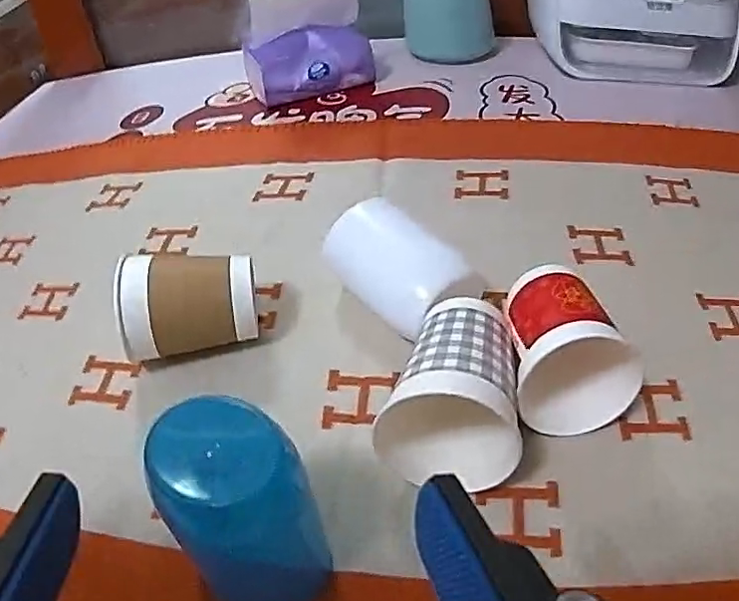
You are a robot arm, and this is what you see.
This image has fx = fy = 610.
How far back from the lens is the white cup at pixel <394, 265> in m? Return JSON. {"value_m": 0.368}
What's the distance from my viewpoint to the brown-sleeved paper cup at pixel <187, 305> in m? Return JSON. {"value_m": 0.356}
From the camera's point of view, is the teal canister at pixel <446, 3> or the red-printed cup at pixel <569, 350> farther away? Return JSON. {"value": "teal canister"}
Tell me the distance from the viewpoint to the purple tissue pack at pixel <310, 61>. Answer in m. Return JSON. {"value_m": 0.642}
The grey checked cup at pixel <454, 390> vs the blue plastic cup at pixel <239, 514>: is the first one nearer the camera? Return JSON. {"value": false}
